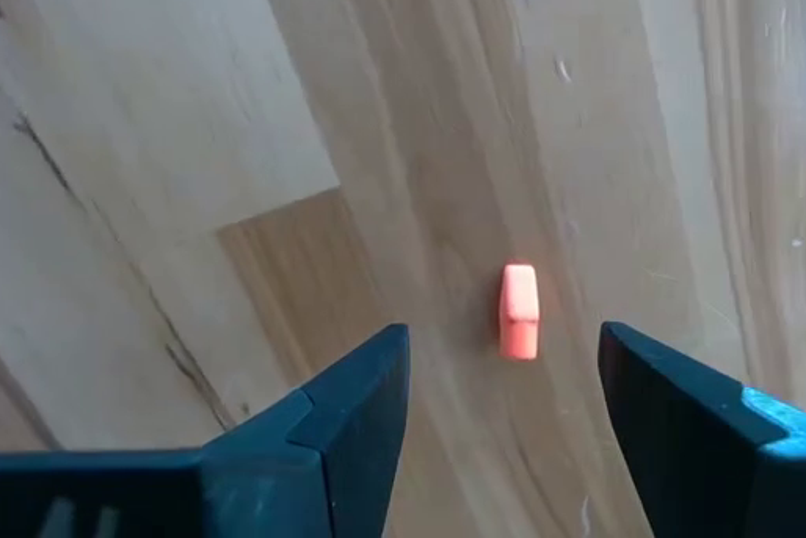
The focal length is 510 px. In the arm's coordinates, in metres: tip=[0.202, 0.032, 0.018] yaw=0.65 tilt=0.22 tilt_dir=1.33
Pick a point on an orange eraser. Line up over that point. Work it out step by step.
Orange eraser: pixel (521, 303)
Spot straight below the gripper: (480, 298)
Offset right in the picture ≈ 0.010 m
Offset up in the picture ≈ 0.000 m
Picture right, in the arm's axes = (cos(yaw), sin(yaw)) = (cos(0.65), sin(0.65)) = (0.796, 0.605)
Picture up, in the arm's axes = (-sin(yaw), cos(yaw)) = (-0.605, 0.796)
Move = offset right · picture right + offset up · picture up = 0.010 · (0.796, 0.605) + 0.000 · (-0.605, 0.796) = (0.008, 0.006) m
Target = tip + move = (0.202, 0.032) + (0.008, 0.006) = (0.210, 0.038) m
Distance to move = √(0.008² + 0.006²) = 0.010 m
Lined up before moving (within 0.02 m)? 0.010 < 0.02, so yes
